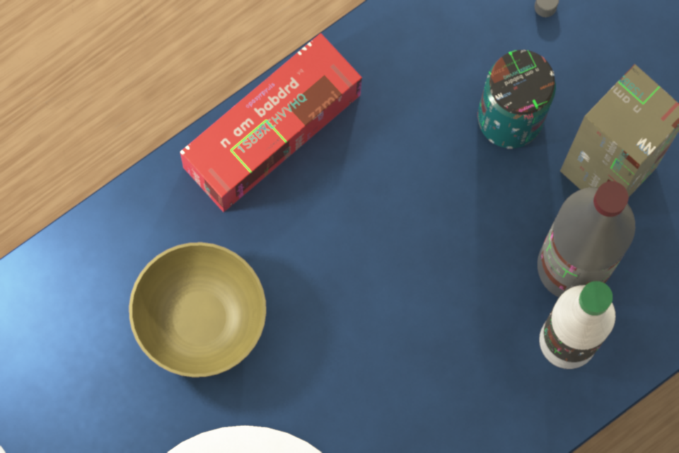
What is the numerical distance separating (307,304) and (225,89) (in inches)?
30.06

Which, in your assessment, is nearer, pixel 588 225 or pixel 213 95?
pixel 588 225

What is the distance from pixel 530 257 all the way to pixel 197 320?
1.162 ft

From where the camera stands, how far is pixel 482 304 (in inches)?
94.33

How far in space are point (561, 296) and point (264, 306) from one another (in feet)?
1.005

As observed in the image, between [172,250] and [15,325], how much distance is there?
184 millimetres

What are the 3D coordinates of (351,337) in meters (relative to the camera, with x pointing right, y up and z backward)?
(0.013, -0.115, -2.386)

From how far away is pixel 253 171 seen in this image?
2361 millimetres

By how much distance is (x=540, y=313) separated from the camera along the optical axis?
2395 mm

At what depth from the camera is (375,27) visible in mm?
2462

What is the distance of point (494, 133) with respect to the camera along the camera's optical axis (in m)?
2.396

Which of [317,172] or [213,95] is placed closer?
[317,172]

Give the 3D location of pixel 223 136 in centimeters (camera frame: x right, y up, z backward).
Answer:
(-12.0, 9.3, -236.3)

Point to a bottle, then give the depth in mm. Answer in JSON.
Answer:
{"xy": [578, 325], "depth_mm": 2221}

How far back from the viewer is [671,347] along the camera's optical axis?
238.9cm

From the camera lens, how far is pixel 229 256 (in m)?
2.358

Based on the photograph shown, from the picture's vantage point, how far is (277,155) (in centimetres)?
238.3
